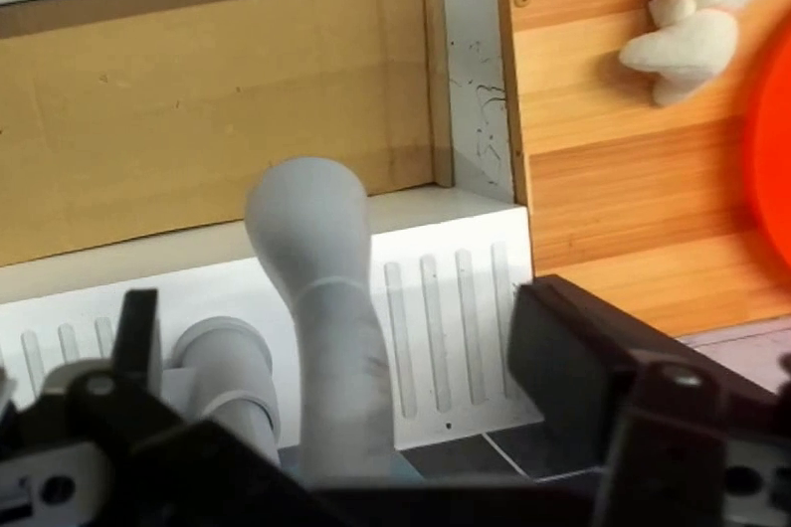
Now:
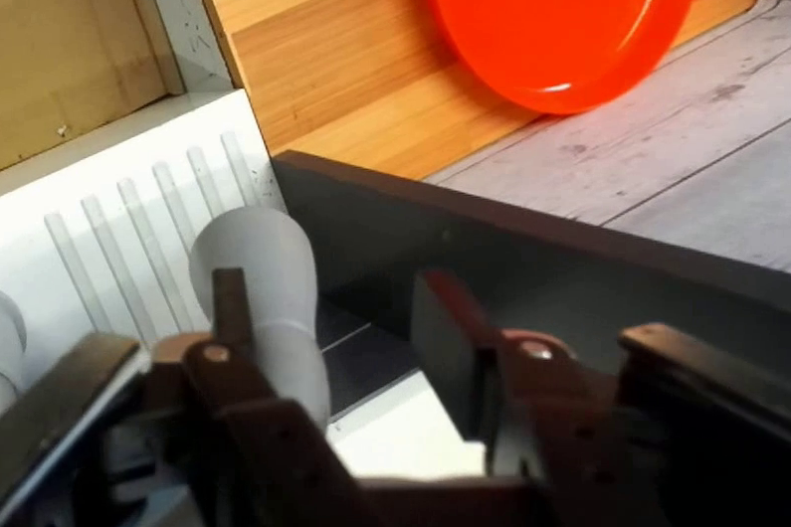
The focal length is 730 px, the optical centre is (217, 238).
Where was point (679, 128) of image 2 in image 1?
out of view
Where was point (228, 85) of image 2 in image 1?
[508, 198]
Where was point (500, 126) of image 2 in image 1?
[786, 304]
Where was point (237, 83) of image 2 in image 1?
[520, 199]
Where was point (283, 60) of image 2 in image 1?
[572, 189]
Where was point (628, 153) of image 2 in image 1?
out of view
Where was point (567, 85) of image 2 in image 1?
out of view
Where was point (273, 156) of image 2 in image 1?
[537, 276]
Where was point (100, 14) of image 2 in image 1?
[393, 98]
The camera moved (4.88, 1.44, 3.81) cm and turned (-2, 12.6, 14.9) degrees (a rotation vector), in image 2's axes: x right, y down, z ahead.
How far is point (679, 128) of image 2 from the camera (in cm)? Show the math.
In image 1: out of view, so can't triangulate
Depth by eye ~ 32.4 cm
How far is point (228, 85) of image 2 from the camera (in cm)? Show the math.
In image 1: (508, 198)
Lens distortion: small
Corrected for the turn = (508, 198) rotated by (2, -12.6, -14.9) degrees = (315, 126)
Parallax in x = 315 - 228 = 87 px
Pixels from centre = 315 - 217 = 98 px
Depth = (focal length * move right - pixels from centre * move ahead) / parallax = (730 * 4.88 - 98 * 3.81) / 87 = (3562.4 - 373.38) / 87 = 3189.02 / 87 = 36.7 cm
